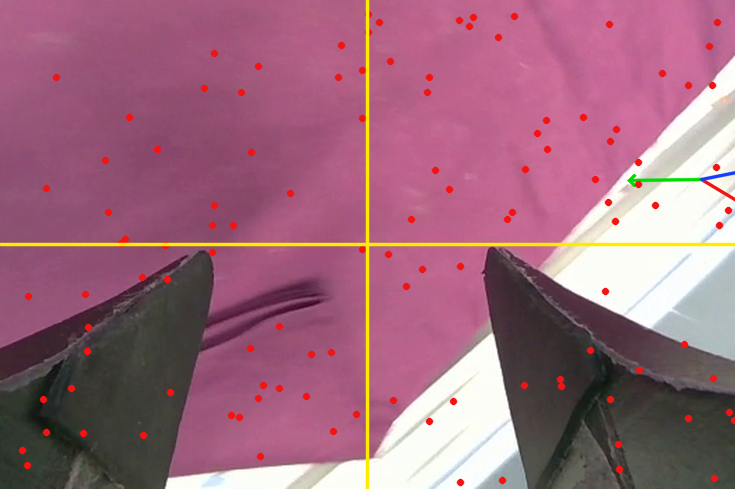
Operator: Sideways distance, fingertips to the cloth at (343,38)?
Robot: left 0.005 m
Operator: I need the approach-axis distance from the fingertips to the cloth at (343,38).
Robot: approx. 0.089 m
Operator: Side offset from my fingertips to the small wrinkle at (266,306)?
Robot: left 0.038 m
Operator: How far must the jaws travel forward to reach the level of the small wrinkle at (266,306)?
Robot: approx. 0.025 m
